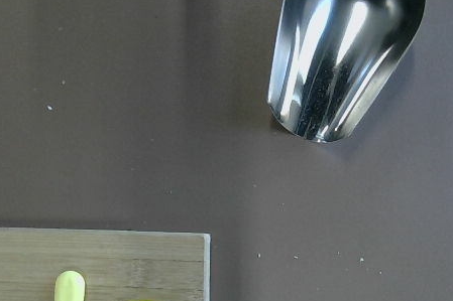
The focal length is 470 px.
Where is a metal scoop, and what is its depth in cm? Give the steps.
Position in the image: (345, 50)
Endpoints: (276, 39), (401, 61)
Size in pixels = √((401 − 276)² + (61 − 39)²) = 127 px
Real size ≈ 9.0 cm
Distance from the camera = focal length × real size / size in pixels = 470 × 9.0 / 127 = 33.3 cm
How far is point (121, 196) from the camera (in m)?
0.375
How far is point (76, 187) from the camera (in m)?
0.376
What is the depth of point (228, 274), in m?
0.373
